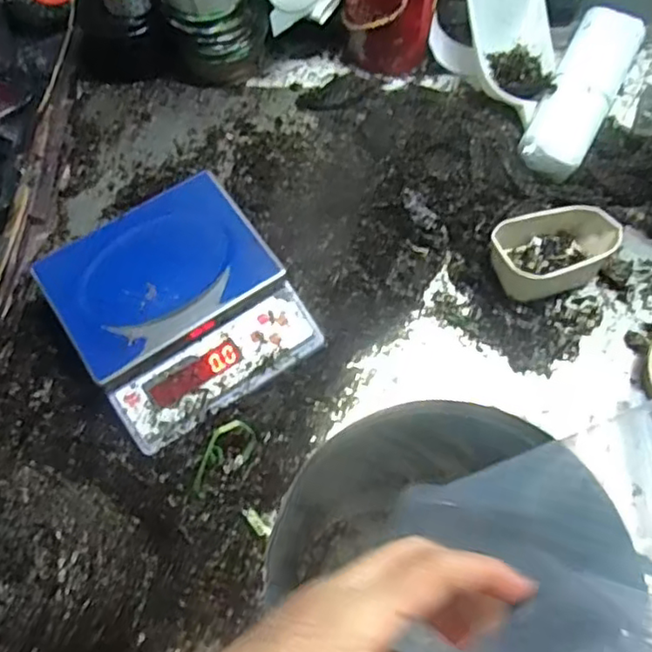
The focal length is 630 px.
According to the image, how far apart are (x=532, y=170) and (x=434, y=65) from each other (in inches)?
10.46

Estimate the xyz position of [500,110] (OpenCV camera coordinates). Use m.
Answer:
(0.280, -0.346, 1.014)

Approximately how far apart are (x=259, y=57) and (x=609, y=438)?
82.0cm

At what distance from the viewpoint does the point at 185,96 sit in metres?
1.065

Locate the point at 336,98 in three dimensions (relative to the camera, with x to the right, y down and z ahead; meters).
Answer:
(0.018, -0.383, 1.063)

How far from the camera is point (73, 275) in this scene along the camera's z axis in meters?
0.813

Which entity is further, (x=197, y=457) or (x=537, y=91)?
(x=537, y=91)

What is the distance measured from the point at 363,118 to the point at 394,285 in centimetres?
31.1

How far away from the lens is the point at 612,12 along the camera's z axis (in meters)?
1.072

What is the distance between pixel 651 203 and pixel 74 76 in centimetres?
95.6

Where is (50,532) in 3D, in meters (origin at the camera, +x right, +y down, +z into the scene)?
(-0.231, 0.174, 0.532)

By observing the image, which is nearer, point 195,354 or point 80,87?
point 195,354

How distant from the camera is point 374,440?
1.364 ft

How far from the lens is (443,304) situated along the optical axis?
3.020 feet

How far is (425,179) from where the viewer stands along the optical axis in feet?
3.165

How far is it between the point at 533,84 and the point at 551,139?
124mm

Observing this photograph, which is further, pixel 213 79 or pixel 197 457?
pixel 213 79

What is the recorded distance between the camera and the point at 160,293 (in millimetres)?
815

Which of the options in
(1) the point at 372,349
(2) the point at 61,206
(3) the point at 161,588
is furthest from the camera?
(2) the point at 61,206

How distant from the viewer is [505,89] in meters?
1.023

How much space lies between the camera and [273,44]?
1089 millimetres

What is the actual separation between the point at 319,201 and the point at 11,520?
0.629 m

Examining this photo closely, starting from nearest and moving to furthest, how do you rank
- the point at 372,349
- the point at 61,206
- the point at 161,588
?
1. the point at 161,588
2. the point at 372,349
3. the point at 61,206
